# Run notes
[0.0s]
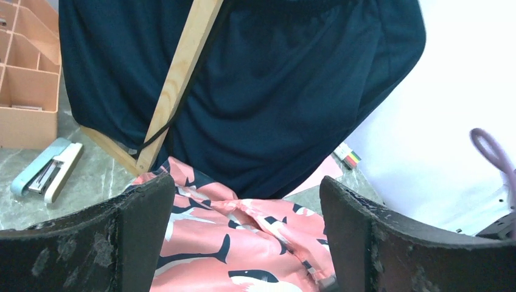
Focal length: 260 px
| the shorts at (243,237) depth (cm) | 35 |
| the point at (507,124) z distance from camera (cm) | 64 |
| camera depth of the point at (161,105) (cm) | 35 |
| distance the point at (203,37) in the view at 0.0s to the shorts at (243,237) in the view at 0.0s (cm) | 25 |
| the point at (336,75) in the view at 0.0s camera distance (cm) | 31 |
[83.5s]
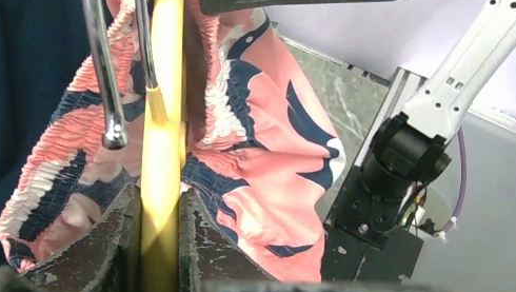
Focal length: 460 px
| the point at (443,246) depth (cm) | 65 |
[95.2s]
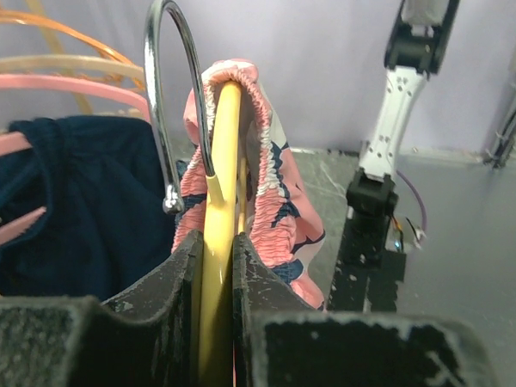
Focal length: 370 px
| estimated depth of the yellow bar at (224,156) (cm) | 15 |
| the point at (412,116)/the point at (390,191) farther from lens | point at (412,116) |
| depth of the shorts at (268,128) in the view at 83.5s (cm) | 22 |
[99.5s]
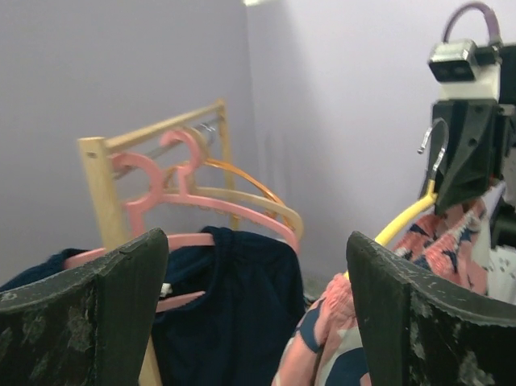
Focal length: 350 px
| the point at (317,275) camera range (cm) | 120 |
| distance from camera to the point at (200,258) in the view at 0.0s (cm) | 32 |
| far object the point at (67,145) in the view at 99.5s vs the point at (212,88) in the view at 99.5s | point at (212,88) in the view at 99.5s |
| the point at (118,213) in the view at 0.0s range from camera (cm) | 9 |
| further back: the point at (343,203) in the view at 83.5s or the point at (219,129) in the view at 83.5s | point at (343,203) in the view at 83.5s |
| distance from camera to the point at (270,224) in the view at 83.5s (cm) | 24 |
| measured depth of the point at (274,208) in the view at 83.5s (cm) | 25 |
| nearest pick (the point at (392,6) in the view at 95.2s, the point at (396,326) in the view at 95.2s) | point at (396,326) in the view at 95.2s |
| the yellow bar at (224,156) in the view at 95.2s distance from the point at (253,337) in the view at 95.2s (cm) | 12 |
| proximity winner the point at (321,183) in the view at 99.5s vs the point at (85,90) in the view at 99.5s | point at (85,90) in the view at 99.5s |
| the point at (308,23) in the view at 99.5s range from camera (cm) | 97 |
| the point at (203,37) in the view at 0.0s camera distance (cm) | 28 |
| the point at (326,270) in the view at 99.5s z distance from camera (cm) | 118 |
